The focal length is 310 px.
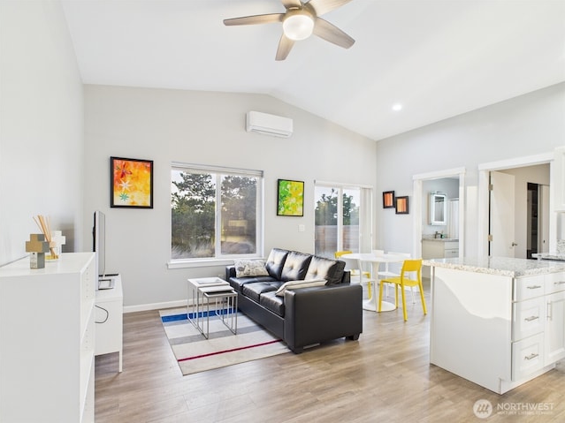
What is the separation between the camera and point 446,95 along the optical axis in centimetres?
463

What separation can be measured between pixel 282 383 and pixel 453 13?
12.5ft

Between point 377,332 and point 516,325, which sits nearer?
point 516,325

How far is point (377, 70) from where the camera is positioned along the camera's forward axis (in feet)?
13.6

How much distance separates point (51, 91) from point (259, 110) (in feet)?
11.0

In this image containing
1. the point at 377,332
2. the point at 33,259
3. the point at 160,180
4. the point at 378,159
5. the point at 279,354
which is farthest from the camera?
the point at 378,159

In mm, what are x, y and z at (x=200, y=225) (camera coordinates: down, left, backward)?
(224, 1298, -4862)

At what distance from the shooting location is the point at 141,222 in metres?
4.34

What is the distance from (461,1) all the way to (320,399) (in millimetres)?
3726

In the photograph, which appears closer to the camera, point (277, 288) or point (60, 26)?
point (60, 26)

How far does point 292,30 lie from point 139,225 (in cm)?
321

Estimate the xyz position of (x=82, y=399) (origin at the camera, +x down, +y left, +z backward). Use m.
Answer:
(0.75, 0.79, -1.22)

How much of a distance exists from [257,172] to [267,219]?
820 mm

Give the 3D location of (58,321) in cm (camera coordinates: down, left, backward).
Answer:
(40, 81, -111)

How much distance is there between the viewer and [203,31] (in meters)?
3.13

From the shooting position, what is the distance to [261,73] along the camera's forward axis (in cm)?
431

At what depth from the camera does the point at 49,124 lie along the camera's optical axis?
221cm

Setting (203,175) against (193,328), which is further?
(203,175)

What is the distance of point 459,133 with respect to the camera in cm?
514

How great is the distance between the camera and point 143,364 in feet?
9.12

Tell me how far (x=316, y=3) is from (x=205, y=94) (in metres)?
2.79

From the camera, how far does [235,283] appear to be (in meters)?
4.36

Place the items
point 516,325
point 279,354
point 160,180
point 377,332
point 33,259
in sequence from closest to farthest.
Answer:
point 33,259, point 516,325, point 279,354, point 377,332, point 160,180
